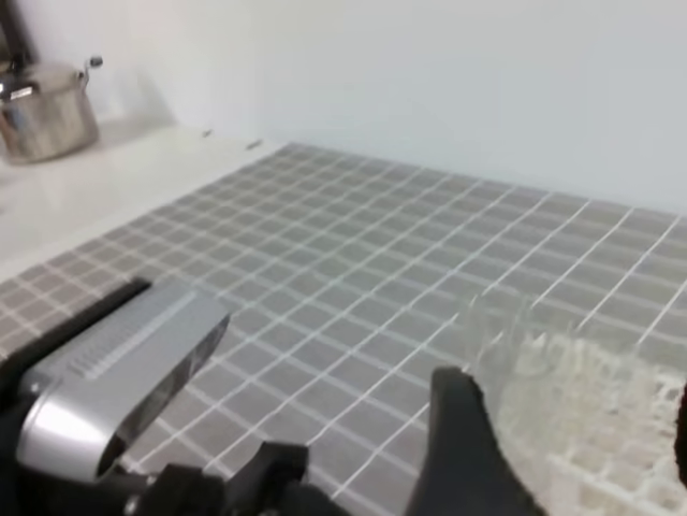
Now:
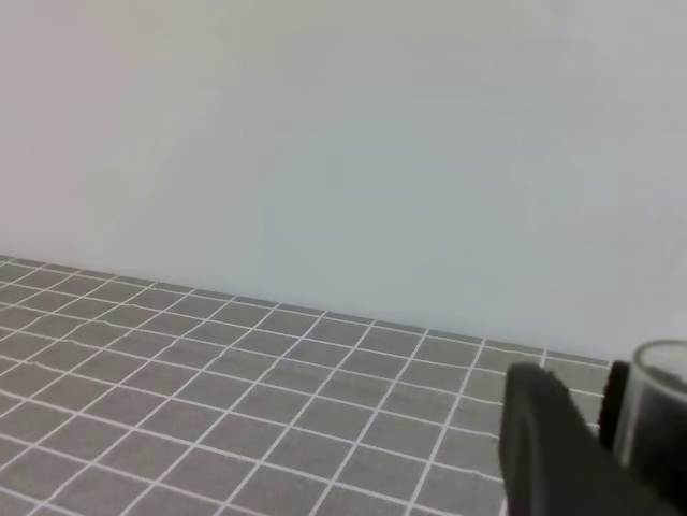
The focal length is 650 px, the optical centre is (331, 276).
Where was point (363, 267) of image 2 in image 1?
[627, 164]
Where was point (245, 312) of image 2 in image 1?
[524, 198]
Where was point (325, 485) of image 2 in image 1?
[585, 315]
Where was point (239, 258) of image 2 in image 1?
[522, 155]
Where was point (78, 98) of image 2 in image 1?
[405, 32]
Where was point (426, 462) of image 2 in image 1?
[662, 309]
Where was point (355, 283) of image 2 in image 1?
[619, 177]
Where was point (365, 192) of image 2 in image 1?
[634, 103]
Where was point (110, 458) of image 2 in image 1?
[439, 288]
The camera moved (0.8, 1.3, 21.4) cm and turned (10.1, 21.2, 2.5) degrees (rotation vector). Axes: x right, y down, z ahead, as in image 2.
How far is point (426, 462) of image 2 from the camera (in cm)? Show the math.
Same point in image 1: (662, 309)
Lens distortion: small
Without the rotation = (662, 309) rotated by (-10.1, -21.2, -2.5) degrees = (404, 409)
Parallax in y = 409 - 462 = -53 px
Pixels from centre = 409 - 276 = 133 px
Depth = (focal length × move down - pixels from centre × move ahead) / parallax = (650 × 1.3 - 133 × 21.4) / (-53) = (845 - 2846.2) / (-53) = -2001.2 / (-53) = 37.8 cm
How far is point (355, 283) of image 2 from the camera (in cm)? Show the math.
Same point in image 1: (619, 177)
Lens distortion: small
Without the rotation = (619, 177) rotated by (-10.1, -21.2, -2.5) degrees = (358, 291)
Parallax in y = 291 - 283 = 8 px, too small to triangulate
Depth ≈ 56.3 cm
